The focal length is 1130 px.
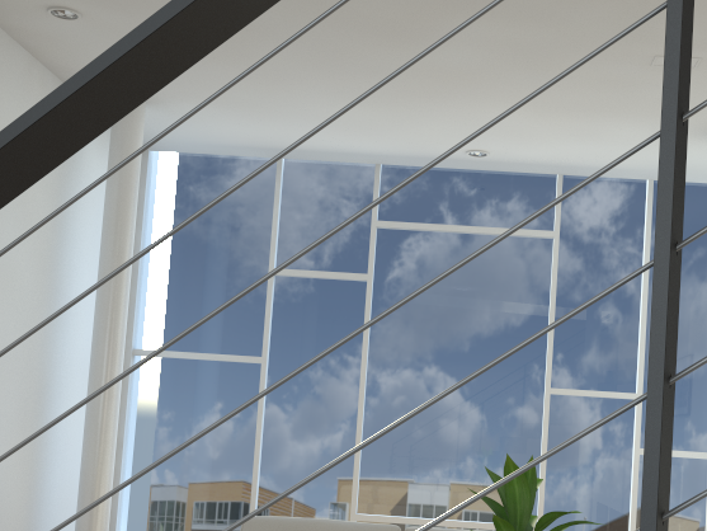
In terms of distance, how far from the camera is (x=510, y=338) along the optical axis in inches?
240

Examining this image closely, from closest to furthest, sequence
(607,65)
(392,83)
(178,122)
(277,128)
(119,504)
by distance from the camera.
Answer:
1. (178,122)
2. (607,65)
3. (392,83)
4. (277,128)
5. (119,504)

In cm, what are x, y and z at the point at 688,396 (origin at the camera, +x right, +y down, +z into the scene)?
(181, 71, 595)

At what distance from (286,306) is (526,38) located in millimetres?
2526

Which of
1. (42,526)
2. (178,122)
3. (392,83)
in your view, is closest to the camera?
(178,122)

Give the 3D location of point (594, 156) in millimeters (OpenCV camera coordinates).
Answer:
(1236, -556, 5744)

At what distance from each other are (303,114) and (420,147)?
0.72 meters

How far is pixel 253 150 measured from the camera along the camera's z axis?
623 cm

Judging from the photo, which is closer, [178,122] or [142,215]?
[178,122]

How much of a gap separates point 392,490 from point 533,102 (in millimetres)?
2294

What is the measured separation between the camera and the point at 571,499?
19.4ft

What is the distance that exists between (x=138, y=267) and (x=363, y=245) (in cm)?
124

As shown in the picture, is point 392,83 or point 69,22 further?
point 392,83

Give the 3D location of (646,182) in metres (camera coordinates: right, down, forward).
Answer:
(1.62, -0.46, 6.15)

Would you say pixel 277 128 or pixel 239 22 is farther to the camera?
pixel 277 128

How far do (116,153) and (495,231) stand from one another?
81.1 inches

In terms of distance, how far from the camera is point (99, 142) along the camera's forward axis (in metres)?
5.78

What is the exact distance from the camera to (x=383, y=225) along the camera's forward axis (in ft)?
20.5

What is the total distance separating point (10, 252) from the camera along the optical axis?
4.79 metres

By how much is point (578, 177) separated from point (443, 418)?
152 centimetres

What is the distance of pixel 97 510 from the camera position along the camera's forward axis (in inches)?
202

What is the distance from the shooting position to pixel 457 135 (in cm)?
557

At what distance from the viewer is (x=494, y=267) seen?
243 inches
